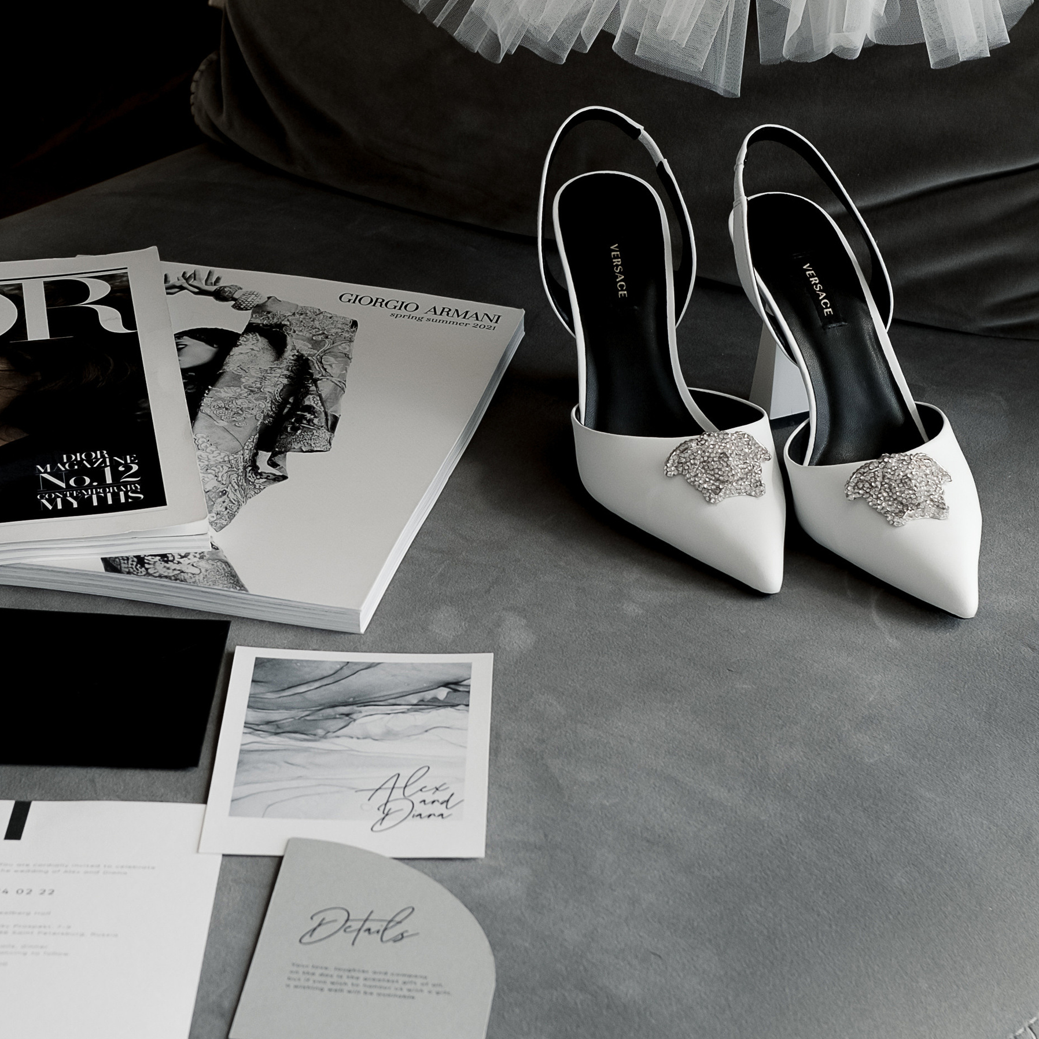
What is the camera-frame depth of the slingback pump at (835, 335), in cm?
142.1
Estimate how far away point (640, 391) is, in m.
1.41
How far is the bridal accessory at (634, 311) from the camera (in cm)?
144.7
